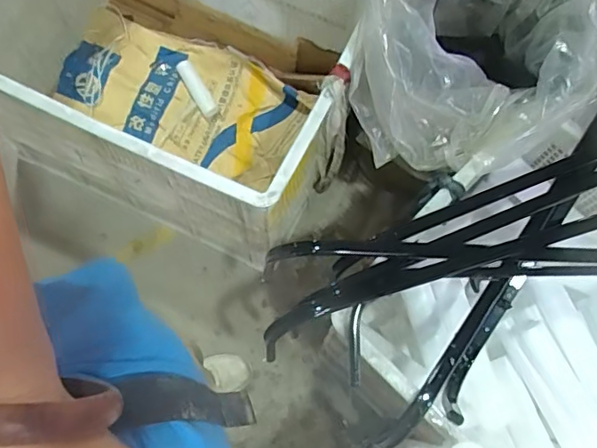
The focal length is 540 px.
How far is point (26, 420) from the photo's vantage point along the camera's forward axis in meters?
0.193

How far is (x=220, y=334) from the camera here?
131.1 centimetres

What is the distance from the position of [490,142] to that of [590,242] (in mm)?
237

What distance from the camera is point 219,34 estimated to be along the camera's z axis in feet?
5.044

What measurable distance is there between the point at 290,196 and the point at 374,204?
45.8cm

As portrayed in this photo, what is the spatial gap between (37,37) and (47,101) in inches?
15.49

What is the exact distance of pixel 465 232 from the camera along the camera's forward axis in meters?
0.895

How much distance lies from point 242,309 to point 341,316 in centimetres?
51.1

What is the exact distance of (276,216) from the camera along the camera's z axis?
110.8 cm

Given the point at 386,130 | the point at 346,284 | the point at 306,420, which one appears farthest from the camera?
the point at 306,420

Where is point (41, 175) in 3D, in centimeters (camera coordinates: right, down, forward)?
(-70.6, -13.3, 149.3)

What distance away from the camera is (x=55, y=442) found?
7.84 inches

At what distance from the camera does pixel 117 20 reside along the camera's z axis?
5.285ft

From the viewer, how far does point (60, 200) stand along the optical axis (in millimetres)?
1485

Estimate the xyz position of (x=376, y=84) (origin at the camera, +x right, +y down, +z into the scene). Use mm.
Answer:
(145, -259, 1013)

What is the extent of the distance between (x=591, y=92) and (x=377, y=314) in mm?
589

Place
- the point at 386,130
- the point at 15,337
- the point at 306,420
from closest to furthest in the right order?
the point at 15,337 → the point at 386,130 → the point at 306,420

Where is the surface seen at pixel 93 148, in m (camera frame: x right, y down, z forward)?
(-0.442, -0.162, 1.173)

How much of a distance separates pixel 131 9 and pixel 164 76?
0.239m

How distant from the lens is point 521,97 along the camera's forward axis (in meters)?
0.997

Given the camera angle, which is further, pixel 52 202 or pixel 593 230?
pixel 52 202

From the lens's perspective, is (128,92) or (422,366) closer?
(422,366)
